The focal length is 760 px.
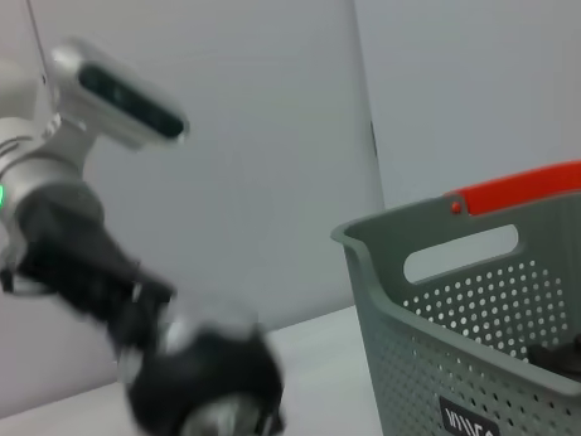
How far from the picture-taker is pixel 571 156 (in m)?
0.68

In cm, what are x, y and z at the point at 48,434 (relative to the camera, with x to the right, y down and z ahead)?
(-24.9, 22.3, 79.5)

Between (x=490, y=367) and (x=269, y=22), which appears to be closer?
(x=490, y=367)

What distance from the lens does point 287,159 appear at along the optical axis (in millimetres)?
953

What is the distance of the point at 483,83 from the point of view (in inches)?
30.03

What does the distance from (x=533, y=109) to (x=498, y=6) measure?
10.2 cm

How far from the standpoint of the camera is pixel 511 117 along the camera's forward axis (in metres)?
0.74

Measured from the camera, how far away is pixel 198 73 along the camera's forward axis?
2.946 feet

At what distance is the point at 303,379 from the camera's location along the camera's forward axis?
2.595ft

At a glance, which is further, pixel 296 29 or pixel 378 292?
pixel 296 29

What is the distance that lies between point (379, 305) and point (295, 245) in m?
0.49

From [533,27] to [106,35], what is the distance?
45.7cm

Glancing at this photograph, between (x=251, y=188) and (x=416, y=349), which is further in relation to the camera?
(x=251, y=188)

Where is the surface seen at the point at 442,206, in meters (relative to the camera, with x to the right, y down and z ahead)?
(0.122, -0.010, 0.607)

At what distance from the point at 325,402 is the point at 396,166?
34.2 centimetres

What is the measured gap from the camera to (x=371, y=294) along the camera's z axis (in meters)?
0.50

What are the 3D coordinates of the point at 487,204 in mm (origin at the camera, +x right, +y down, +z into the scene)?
(161, -11, 621)

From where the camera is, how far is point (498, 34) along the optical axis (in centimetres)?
72.7

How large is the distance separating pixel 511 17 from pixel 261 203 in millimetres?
381

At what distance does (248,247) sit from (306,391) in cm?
24.4

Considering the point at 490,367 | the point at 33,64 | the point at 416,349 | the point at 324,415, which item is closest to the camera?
the point at 490,367

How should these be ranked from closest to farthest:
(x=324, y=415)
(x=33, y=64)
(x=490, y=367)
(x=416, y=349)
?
(x=490, y=367), (x=416, y=349), (x=324, y=415), (x=33, y=64)

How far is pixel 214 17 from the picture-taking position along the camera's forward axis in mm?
893
